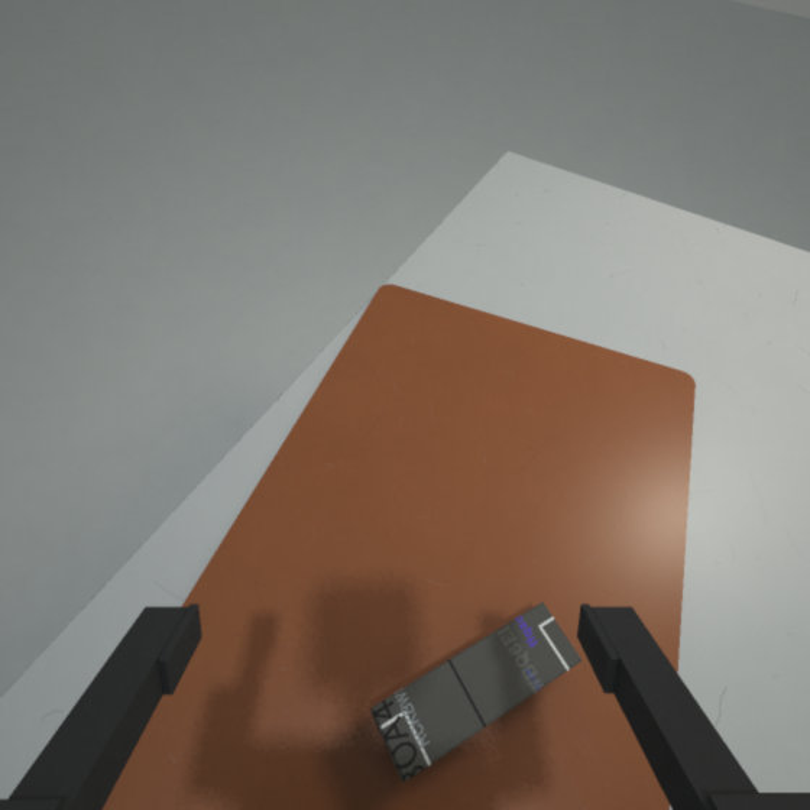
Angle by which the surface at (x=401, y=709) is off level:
0 degrees
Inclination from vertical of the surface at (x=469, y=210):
90 degrees
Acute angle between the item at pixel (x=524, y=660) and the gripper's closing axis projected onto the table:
29 degrees
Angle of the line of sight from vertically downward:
36 degrees
